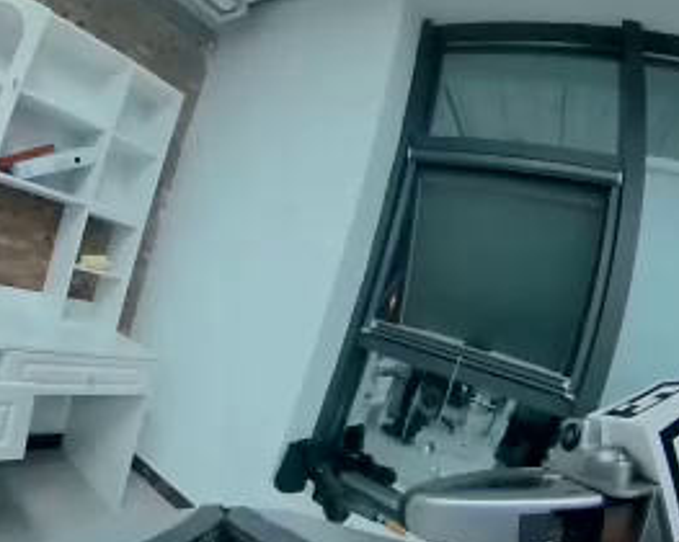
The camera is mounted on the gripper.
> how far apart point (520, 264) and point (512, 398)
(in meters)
0.53 meters
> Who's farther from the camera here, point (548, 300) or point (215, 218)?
Point (215, 218)
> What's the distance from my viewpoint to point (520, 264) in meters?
1.60 meters
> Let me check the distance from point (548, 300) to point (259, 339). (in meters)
1.16 meters
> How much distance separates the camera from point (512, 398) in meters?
1.41 meters
